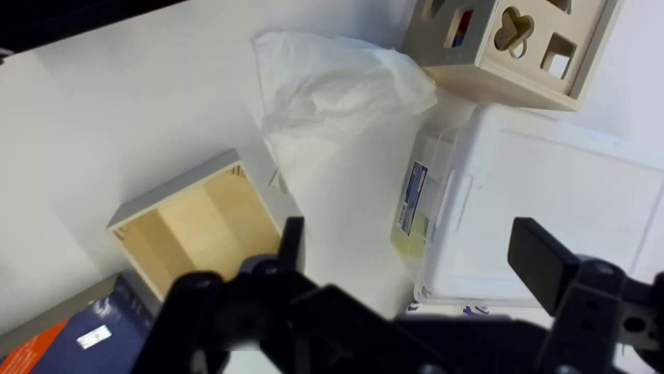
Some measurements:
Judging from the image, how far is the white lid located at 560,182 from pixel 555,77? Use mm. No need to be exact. 113 mm
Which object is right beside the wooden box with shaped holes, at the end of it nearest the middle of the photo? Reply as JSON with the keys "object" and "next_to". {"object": "crumpled white sheet", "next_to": "wooden box with shaped holes"}
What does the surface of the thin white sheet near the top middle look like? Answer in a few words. crumpled and wrinkled
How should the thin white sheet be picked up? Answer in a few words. Pinch a raised fold gently
